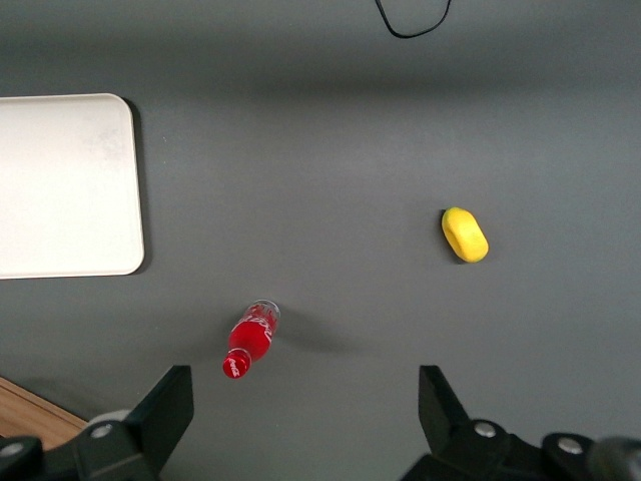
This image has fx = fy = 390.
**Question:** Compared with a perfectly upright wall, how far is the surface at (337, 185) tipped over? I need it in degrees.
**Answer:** 90 deg

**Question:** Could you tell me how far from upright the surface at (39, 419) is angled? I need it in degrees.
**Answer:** 3 deg

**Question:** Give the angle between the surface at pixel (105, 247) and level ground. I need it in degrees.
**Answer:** 1 deg

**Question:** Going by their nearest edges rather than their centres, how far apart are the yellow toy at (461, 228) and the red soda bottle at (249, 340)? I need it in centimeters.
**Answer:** 26.8 cm

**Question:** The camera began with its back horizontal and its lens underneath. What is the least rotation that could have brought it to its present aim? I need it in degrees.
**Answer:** 6 deg

